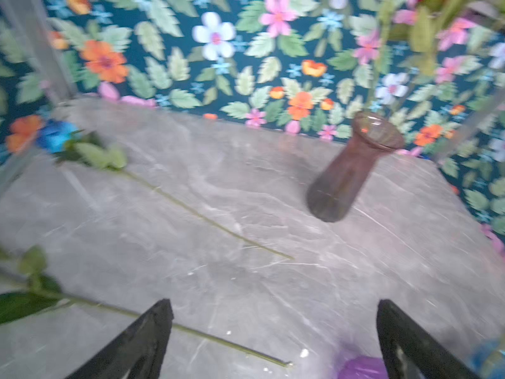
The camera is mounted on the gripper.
Operator: From the camera's view, which way would the vase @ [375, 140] have to be slid to move it away from the gripper, left or right?
Robot: Right.
Operator: From the wrist camera's view, if the gripper slides right, is it moving away from or toward the vase?
Robot: Toward.
